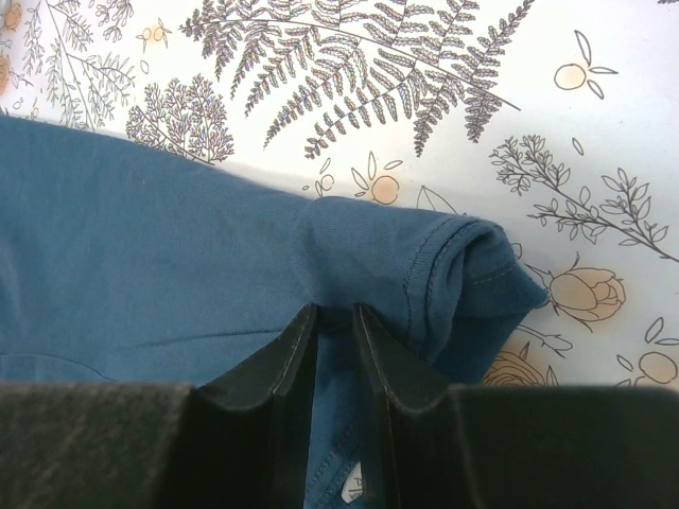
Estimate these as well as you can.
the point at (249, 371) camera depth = 8.6 centimetres.
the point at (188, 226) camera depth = 18.5 centimetres.
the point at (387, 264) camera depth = 12.8 centimetres.
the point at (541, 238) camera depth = 12.8 centimetres.
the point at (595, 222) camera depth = 12.1 centimetres.
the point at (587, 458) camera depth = 3.0 centimetres.
